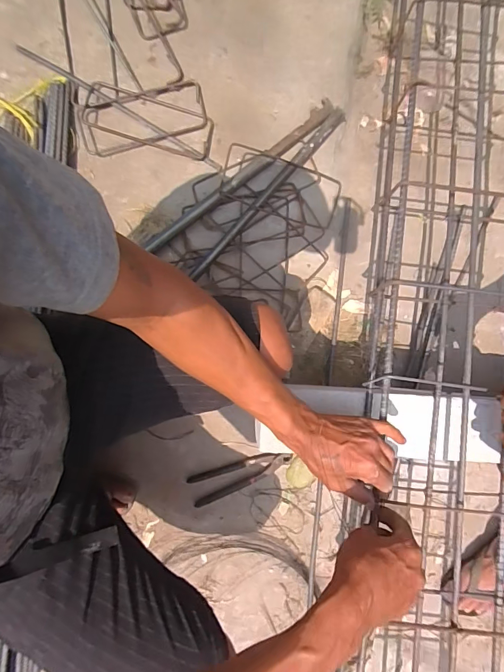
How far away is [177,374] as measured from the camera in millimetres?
492

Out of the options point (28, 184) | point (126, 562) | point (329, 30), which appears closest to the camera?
point (28, 184)

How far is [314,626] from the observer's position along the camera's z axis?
12.91 inches

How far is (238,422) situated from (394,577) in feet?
1.544

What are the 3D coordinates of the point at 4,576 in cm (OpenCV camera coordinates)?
(-27.7, 26.9, 43.1)

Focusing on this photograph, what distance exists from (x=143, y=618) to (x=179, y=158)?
741 millimetres

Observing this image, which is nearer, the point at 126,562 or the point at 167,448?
the point at 126,562

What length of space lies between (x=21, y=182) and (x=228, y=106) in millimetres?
587

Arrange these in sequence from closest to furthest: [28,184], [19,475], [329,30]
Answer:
[28,184] < [19,475] < [329,30]

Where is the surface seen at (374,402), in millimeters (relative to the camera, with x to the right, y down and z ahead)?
(185, 100, 580)

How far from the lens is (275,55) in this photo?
2.353 feet

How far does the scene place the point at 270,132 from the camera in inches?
28.54

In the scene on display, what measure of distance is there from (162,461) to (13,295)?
0.582 meters

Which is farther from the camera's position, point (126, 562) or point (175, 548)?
point (175, 548)

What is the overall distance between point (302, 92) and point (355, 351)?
1.672 ft

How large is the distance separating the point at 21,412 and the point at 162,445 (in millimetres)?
496

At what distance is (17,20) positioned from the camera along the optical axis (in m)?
0.684

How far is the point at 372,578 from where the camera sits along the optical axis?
1.178 feet

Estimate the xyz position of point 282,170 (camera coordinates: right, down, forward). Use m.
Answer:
(0.057, -0.317, 0.736)

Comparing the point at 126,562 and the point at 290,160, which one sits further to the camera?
the point at 290,160

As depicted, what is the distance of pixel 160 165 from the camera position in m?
0.750

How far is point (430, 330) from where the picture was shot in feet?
2.589

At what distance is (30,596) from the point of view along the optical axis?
1.490 feet
